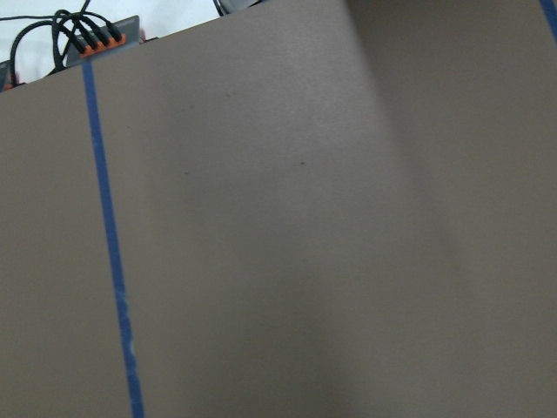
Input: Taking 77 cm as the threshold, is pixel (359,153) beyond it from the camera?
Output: No.
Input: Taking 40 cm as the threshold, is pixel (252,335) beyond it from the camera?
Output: No.
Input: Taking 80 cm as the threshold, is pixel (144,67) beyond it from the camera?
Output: No.
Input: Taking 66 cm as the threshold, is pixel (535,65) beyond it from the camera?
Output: No.
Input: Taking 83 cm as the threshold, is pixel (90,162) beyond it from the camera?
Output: No.
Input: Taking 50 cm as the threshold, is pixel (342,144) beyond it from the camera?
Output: No.
